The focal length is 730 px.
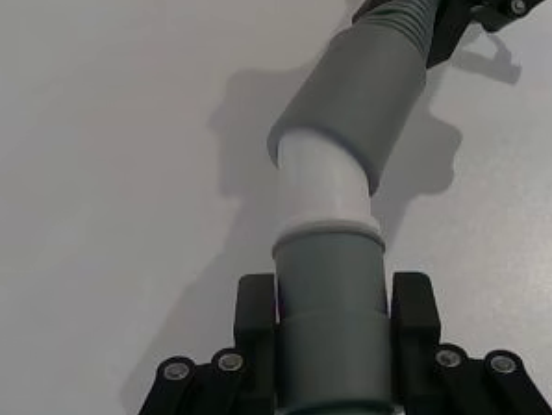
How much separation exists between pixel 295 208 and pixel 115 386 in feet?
0.41

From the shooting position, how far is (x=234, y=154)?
1.003ft

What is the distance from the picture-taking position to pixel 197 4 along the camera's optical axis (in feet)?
1.11

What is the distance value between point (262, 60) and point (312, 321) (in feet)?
0.61

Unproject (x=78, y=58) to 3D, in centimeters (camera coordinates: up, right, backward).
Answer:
(6.6, -8.7, -32.7)

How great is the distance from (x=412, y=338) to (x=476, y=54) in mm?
191

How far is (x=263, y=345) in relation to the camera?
15.9 cm

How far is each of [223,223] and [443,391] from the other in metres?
0.16

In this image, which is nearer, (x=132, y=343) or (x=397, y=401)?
(x=397, y=401)

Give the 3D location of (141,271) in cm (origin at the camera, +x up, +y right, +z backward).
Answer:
(-2.5, -5.1, -28.3)

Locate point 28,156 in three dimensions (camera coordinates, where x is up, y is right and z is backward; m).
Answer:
(0.021, -0.101, -0.304)

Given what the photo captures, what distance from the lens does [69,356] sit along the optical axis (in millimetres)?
264

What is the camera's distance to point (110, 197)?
29.7 centimetres

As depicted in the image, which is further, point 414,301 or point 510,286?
point 510,286

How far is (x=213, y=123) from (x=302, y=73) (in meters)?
0.04

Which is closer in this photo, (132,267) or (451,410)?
(451,410)

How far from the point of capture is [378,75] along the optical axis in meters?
0.19

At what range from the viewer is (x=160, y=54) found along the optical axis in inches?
12.88

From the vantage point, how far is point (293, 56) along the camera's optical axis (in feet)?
1.06

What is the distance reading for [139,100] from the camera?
1.041 ft

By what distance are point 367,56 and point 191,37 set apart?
0.16 m
